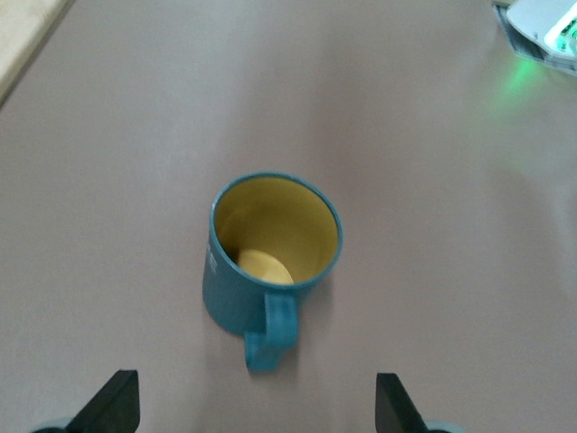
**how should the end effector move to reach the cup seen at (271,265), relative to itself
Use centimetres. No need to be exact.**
I'd say 0 cm right, 2 cm up and 16 cm forward.

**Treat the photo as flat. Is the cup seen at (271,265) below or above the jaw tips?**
The cup seen at (271,265) appears above the jaw tips in the photo.

